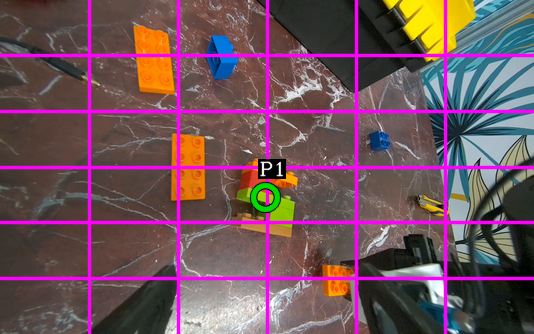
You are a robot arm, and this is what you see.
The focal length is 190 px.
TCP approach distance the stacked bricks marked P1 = 4.3 inches
